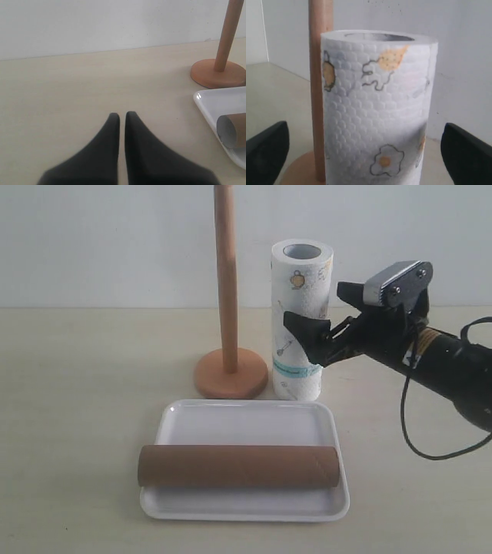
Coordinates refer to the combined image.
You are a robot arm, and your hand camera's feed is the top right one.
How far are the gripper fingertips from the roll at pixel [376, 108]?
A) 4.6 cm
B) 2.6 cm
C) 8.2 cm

B

